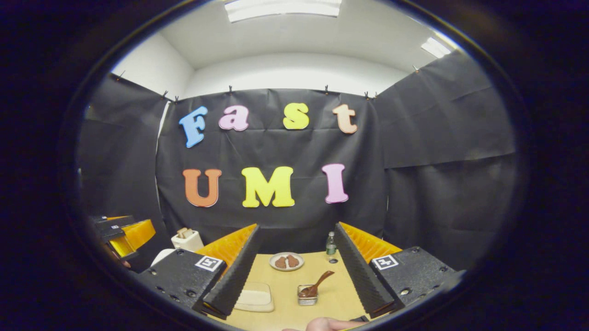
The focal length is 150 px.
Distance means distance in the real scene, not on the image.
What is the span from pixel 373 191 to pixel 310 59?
179.6 cm

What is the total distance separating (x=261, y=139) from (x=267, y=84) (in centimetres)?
75.5

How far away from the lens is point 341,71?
51.75 inches

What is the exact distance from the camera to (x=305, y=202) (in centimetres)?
101.4

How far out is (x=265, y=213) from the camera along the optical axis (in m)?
0.970

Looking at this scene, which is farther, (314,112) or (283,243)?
(314,112)

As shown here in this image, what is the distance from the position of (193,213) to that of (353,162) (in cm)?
129.3

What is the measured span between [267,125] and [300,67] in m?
0.989

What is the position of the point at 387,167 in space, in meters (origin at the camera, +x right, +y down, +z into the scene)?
(0.745, -0.009, 1.048)

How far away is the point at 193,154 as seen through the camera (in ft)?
3.061

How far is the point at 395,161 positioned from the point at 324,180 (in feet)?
1.940

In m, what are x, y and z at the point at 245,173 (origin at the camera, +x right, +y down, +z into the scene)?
(-0.359, 0.040, 1.008)

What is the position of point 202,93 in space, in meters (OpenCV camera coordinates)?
(-1.102, -1.007, 1.259)

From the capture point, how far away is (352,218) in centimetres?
102.5

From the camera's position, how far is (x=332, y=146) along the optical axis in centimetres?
110.8

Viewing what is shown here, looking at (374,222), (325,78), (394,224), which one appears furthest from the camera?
(325,78)

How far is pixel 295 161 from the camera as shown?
1.077m

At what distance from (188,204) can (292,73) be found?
5.647 feet

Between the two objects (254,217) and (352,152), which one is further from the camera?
(352,152)

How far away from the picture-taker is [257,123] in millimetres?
1069

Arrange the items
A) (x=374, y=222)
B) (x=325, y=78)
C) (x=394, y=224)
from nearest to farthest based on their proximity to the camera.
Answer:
(x=394, y=224) → (x=374, y=222) → (x=325, y=78)

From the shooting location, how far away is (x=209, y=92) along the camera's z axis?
1.266 metres

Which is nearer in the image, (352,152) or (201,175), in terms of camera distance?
(201,175)
